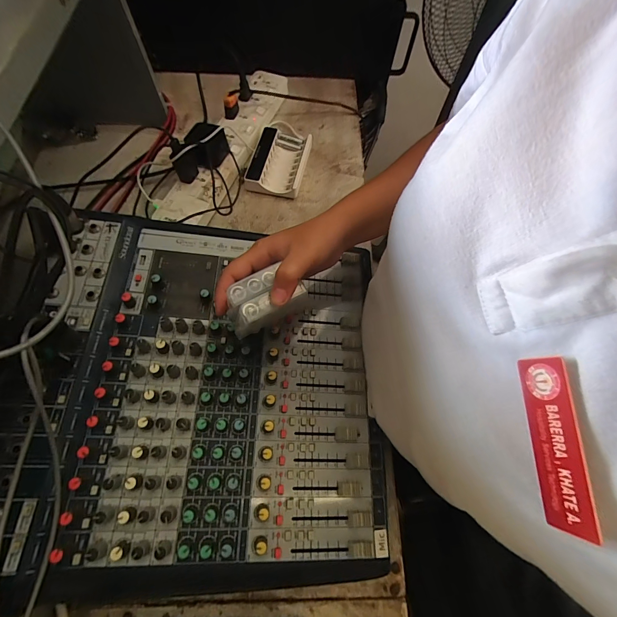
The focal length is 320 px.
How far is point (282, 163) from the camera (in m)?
0.517
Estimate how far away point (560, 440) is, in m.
0.131
